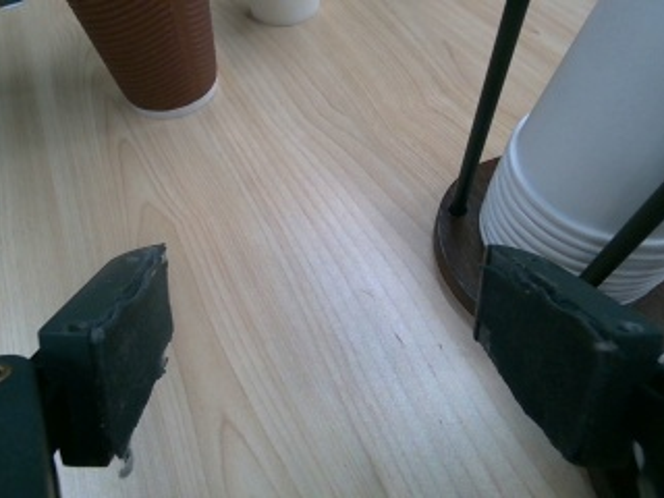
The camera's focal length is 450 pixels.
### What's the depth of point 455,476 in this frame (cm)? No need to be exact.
approx. 17 centimeters

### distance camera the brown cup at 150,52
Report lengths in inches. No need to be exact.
approx. 10 inches

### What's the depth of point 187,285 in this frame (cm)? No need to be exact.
approx. 21 centimeters

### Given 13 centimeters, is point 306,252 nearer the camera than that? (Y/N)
N

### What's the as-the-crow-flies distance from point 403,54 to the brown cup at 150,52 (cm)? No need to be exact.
approx. 17 centimeters

